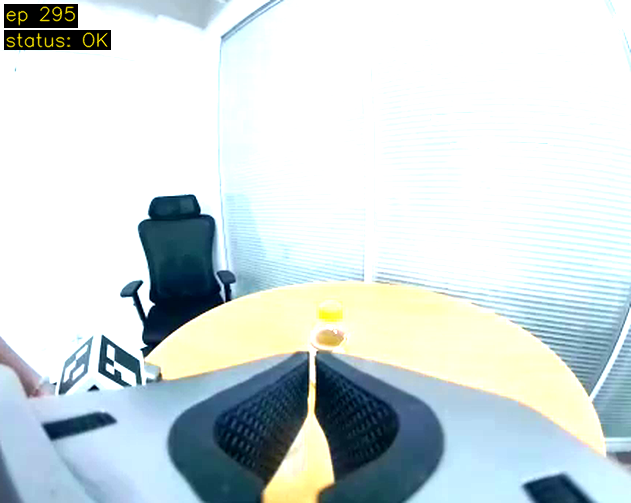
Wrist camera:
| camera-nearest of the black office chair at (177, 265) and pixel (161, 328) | pixel (161, 328) |
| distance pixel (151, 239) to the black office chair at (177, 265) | 24.6 cm |
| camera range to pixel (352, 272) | 99.7 cm |
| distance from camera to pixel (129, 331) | 123.1 cm |
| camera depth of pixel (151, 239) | 124.2 cm |
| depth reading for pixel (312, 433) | 29.0 cm |
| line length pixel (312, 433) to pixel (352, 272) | 75.0 cm |
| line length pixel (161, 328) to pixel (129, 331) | 50.8 cm |
